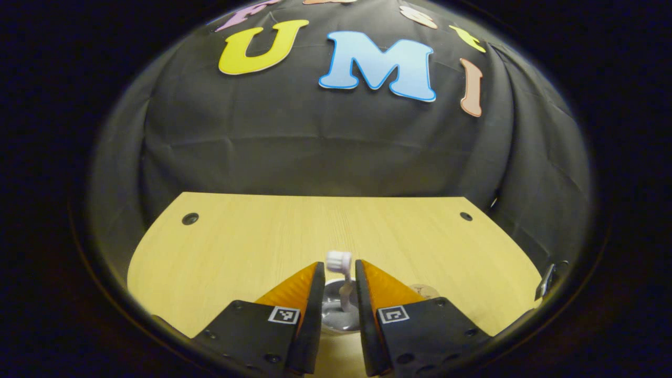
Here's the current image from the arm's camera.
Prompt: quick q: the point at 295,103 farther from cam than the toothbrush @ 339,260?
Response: yes

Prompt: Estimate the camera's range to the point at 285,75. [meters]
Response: 0.422 m

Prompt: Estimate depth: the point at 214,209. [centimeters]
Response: 49.3 cm

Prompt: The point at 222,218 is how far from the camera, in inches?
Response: 17.9 in

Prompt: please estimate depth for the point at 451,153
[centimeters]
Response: 61.3 cm

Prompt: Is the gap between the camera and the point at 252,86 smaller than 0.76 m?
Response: yes

